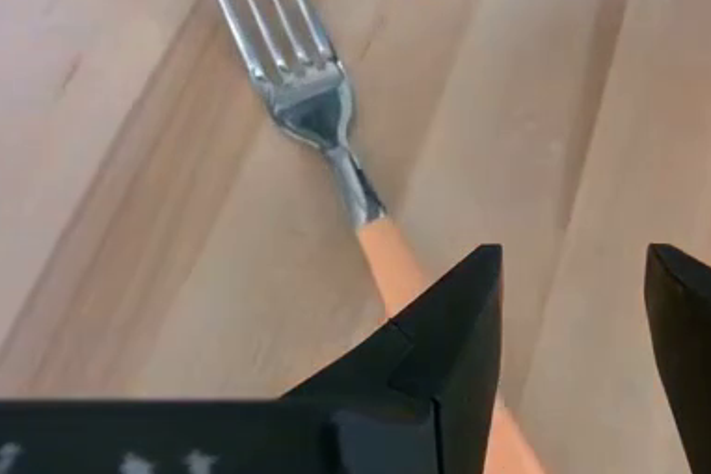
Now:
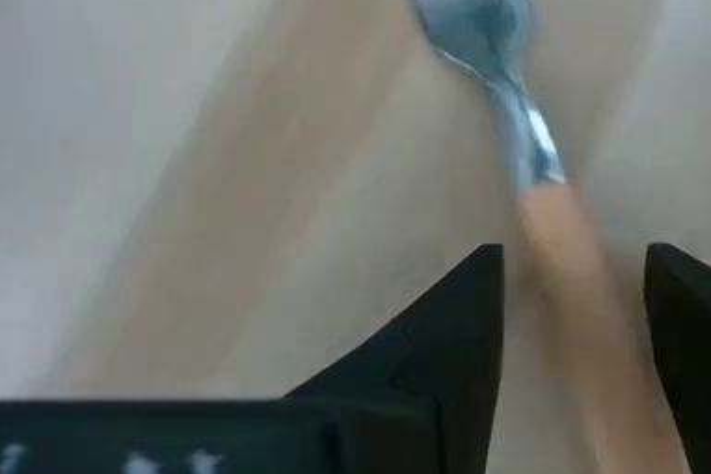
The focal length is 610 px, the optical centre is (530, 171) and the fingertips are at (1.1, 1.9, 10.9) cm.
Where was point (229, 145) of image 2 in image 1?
[111, 227]
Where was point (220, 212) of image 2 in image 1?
[107, 286]
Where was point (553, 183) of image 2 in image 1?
[383, 220]
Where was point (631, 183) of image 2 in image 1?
[428, 227]
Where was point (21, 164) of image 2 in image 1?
out of view
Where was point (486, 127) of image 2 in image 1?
[325, 186]
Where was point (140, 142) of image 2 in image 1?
[31, 223]
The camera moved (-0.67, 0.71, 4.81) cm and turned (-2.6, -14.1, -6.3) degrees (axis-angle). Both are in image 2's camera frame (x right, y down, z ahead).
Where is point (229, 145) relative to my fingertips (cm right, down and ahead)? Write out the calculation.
Match in image 1: (111, 227)
Lens distortion: too large to triangulate
Depth ≈ 12.2 cm
Right of the camera = (x - centre x) × depth / focal length = (229 - 530) × 12.2 / 610 = -6.0 cm
Down from the camera = (y - centre y) × depth / focal length = (145 - 171) × 12.2 / 610 = -0.5 cm
From the fingertips = (right, down, depth) - fingertips = (-6.0, -0.5, 12.2) - (1.1, 1.9, 10.9) = (-7.1, -2.4, 1.3) cm
Between the fingers? no
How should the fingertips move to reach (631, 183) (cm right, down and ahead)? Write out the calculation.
Match in image 1: (428, 227)
Lens distortion: small
With the camera's turn undone = (428, 227) rotated by (2.6, 14.1, 6.3) degrees = (575, 195)
Shift in x = 575 - 631 = -56 px
Pixels from centre = 575 - 530 = 45 px
Depth = (focal length × move right - pixels from centre × move ahead) / shift = (610 × (-0.67) - 45 × 4.81) / (-56) = (-408.7 - 216.45) / (-56) = -625.15 / (-56) = 11.2 cm
Right of the camera = (x - centre x) × depth / focal length = (631 - 530) × 11.2 / 610 = 1.9 cm
Down from the camera = (y - centre y) × depth / focal length = (183 - 171) × 11.2 / 610 = 0.2 cm
From the fingertips = (right, down, depth) - fingertips = (1.9, 0.2, 11.2) - (1.1, 1.9, 10.9) = (0.8, -1.7, 0.3) cm
Between the fingers? maybe
